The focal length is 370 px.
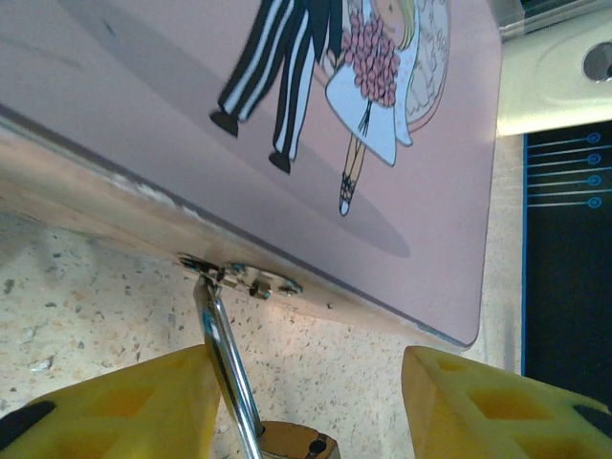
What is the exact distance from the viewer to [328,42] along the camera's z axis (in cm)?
9.1

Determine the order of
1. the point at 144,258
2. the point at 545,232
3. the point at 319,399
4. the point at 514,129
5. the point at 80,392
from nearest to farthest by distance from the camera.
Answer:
the point at 80,392
the point at 144,258
the point at 319,399
the point at 514,129
the point at 545,232

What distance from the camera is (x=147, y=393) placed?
0.070m

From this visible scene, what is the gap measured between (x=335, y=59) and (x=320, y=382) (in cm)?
18.0

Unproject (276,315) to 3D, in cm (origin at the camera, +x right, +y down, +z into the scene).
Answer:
(-1.5, 4.4, 19.1)

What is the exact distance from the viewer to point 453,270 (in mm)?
146

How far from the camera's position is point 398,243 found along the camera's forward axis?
113mm

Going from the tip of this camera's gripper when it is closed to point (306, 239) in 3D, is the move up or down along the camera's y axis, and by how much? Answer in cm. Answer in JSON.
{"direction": "up", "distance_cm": 3.2}

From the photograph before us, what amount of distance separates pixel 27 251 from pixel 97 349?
0.040 metres

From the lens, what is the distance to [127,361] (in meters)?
0.136

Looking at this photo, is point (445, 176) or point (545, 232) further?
point (545, 232)

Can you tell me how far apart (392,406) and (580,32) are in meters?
0.459

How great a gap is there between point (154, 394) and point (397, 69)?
4.35 inches

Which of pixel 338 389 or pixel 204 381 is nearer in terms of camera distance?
pixel 204 381

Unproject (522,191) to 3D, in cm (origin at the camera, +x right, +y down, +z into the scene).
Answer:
(35.3, -6.1, 60.2)

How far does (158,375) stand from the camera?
7.4 cm

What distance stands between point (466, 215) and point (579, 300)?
0.583 m

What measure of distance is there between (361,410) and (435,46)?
21.9cm

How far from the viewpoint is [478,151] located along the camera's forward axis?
173 mm

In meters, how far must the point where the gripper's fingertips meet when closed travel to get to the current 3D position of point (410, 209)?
0.058

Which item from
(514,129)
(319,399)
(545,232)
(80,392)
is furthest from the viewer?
(545,232)

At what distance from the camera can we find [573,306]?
1.954ft

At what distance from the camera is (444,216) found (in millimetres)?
140

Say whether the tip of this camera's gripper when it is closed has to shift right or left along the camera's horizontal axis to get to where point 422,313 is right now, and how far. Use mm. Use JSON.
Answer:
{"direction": "right", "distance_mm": 37}

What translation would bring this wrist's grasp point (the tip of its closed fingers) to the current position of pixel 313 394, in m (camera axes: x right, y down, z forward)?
(0.003, 0.060, 0.118)

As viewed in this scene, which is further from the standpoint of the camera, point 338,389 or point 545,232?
point 545,232

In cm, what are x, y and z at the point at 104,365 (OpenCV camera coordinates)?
(-7.1, 4.8, 13.0)
